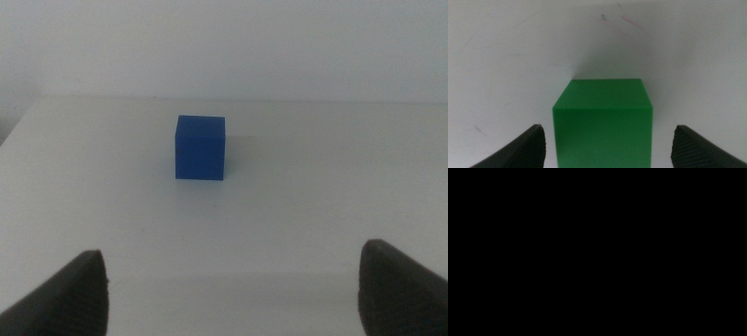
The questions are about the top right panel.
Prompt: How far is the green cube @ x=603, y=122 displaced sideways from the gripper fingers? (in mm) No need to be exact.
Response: 4 millimetres left

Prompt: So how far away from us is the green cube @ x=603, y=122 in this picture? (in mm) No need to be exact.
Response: 116 millimetres

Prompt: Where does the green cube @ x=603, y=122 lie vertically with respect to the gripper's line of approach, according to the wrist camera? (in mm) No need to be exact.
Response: 11 millimetres up

